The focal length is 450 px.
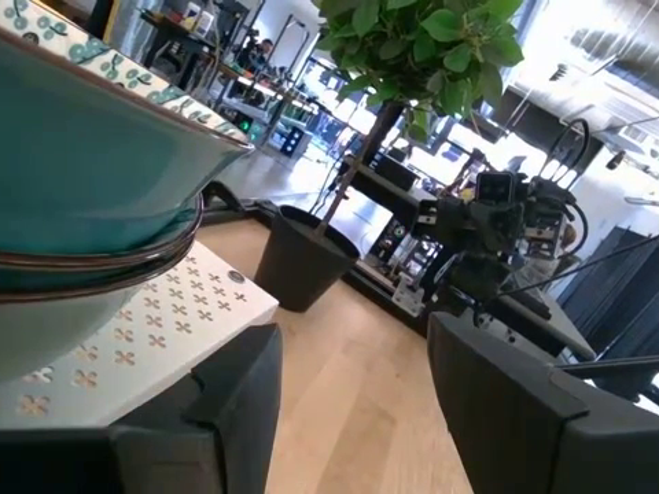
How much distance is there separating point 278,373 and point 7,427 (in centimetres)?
6.2

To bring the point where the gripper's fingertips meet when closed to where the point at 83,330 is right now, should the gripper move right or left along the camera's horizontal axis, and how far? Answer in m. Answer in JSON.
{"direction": "left", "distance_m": 0.054}

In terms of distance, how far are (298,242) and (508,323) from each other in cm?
82.6

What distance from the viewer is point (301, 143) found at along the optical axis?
472.8cm

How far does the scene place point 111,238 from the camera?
7.6cm

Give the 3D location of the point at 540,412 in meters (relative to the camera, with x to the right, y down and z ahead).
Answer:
(0.029, 0.023, 0.063)

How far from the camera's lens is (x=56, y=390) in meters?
0.11

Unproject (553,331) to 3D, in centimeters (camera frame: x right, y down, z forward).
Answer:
(55.0, 20.8, 111.0)

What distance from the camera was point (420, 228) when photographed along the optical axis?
60.2 cm

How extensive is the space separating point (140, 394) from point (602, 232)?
5968 millimetres

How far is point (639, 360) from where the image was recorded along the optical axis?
0.71m

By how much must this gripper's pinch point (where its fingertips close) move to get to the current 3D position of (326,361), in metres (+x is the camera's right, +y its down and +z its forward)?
(-0.009, 0.102, 0.365)

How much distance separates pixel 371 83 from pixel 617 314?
14.221 feet

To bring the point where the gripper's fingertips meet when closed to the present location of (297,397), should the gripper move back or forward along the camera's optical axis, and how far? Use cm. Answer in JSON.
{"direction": "forward", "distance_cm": 28.2}

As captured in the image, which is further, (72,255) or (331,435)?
(331,435)

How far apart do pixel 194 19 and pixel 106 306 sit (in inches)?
162.99

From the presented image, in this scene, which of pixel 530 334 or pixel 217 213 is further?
pixel 530 334

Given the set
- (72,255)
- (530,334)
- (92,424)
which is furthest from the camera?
(530,334)

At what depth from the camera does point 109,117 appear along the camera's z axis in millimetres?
59

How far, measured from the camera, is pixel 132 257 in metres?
0.08

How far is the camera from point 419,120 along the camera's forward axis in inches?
20.63

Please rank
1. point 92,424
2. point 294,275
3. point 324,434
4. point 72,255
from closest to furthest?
point 72,255 → point 92,424 → point 324,434 → point 294,275

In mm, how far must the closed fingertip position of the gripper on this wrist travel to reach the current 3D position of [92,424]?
71

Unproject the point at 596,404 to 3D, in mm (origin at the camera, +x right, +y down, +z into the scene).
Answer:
(37, 22, 63)

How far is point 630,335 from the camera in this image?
3.71 meters

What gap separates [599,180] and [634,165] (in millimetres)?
355

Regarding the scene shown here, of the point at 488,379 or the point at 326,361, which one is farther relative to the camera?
the point at 326,361
